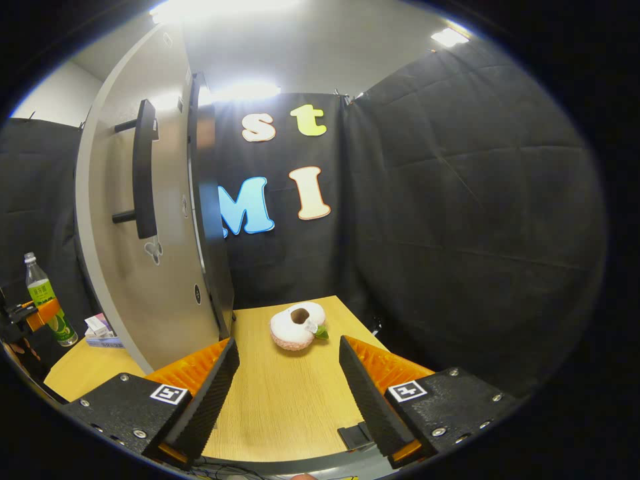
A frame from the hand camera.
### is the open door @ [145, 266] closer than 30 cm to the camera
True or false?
true

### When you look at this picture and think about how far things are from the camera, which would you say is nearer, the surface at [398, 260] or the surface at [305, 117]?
surface at [398, 260]

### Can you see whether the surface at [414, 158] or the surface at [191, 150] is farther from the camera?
surface at [414, 158]

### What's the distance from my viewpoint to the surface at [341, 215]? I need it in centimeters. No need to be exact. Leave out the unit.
105

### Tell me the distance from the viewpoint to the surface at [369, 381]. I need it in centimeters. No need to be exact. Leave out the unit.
9

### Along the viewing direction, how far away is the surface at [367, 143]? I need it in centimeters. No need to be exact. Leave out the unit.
92

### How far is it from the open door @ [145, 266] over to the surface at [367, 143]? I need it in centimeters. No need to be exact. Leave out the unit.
103

